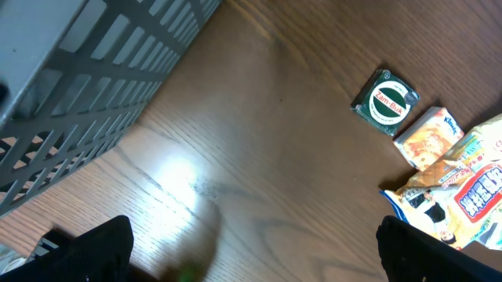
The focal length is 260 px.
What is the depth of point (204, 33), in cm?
32.8
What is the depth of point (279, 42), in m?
0.33
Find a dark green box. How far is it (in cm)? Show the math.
Location: (384, 103)
Edge pixels: (370, 122), (401, 81)
Apparent span = √((401 − 370)² + (122 − 81)²) = 51 px
Actual span ≈ 6.5 cm
Distance from the camera = focal length × actual span / apparent span = 260 × 6.5 / 51 = 33.1 cm
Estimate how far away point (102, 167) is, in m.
0.35
